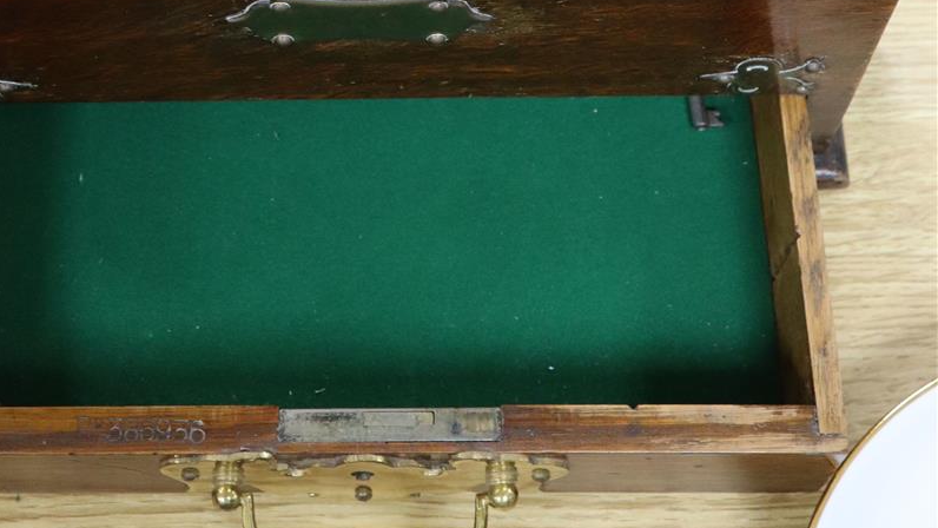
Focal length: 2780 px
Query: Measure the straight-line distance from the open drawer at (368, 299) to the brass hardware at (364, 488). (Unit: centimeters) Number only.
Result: 6.7
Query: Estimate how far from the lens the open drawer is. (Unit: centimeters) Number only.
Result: 93.9
